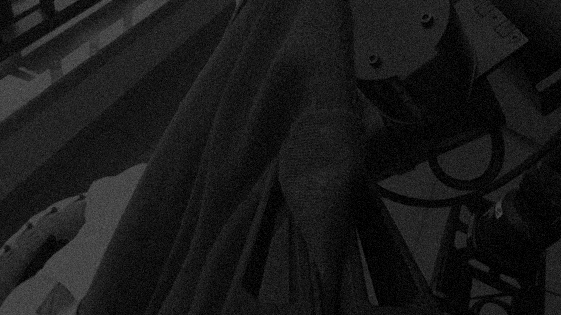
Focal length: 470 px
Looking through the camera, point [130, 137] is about 122.0cm away.
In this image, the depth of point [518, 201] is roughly 61.8cm.
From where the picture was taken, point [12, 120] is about 83.2cm away.
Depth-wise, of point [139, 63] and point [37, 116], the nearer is point [37, 116].
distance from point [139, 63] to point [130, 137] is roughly 19.1cm
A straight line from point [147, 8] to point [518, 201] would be 90.7cm long.
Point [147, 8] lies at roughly 112.4cm from the camera.
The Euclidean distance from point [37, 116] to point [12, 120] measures 9.2cm.
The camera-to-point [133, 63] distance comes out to 118.1cm.
